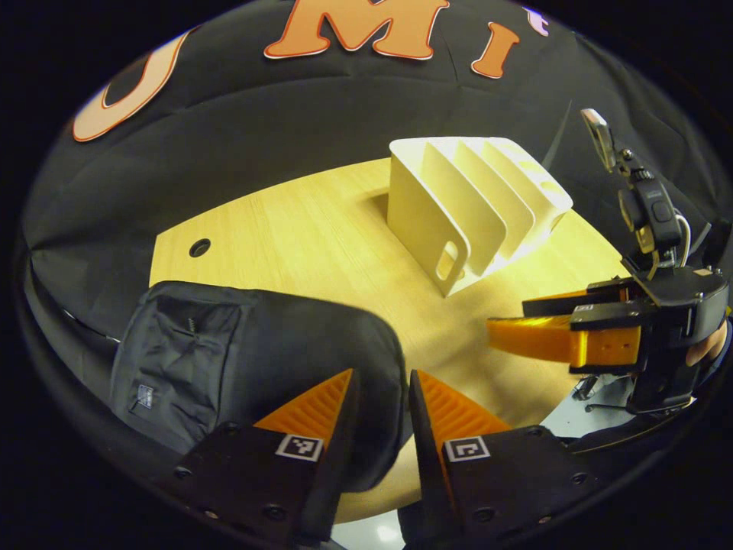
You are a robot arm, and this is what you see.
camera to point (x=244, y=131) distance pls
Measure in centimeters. 38.1 cm.
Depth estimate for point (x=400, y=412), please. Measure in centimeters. 24.1 cm.
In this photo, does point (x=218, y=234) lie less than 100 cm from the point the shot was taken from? Yep.
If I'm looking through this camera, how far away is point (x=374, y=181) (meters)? 0.589 m.
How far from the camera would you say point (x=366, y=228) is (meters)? 0.483 m.
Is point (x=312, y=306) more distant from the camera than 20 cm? Yep.
